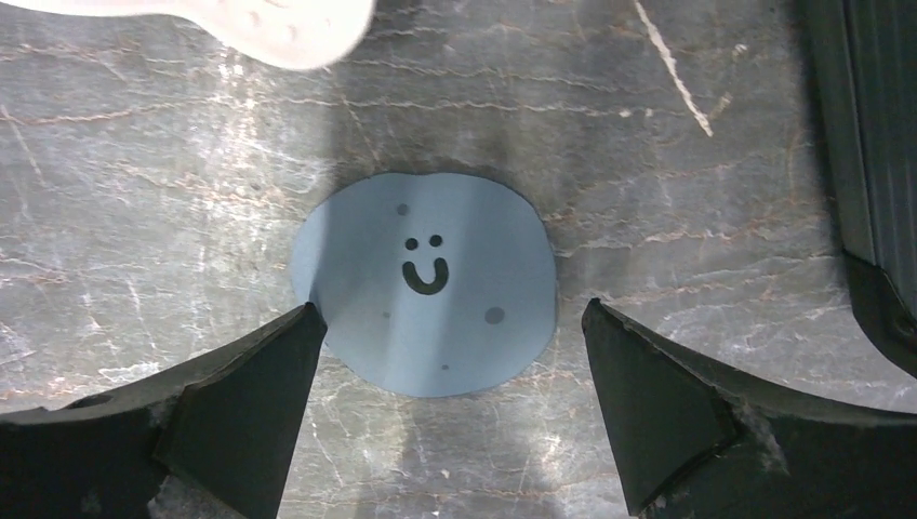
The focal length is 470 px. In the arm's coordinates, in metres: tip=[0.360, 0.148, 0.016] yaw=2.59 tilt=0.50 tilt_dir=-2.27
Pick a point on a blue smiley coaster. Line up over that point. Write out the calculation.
Blue smiley coaster: pixel (422, 265)
Spot straight below the gripper: (449, 301)
Gap right in the picture ≈ -0.008 m
Gap up in the picture ≈ 0.014 m
Picture right, in the arm's axes = (cos(yaw), sin(yaw)) = (cos(2.59), sin(2.59)) = (-0.852, 0.524)
Picture up, in the arm's axes = (-sin(yaw), cos(yaw)) = (-0.524, -0.852)
Move = gap right · picture right + gap up · picture up = -0.008 · (-0.852, 0.524) + 0.014 · (-0.524, -0.852) = (-0.001, -0.016) m
New position = tip + move = (0.360, 0.148) + (-0.001, -0.016) = (0.359, 0.132) m
Distance to move = √((-0.001)² + (-0.016)²) = 0.016 m
Lined up already (within 0.02 m)? 0.016 < 0.02, so yes
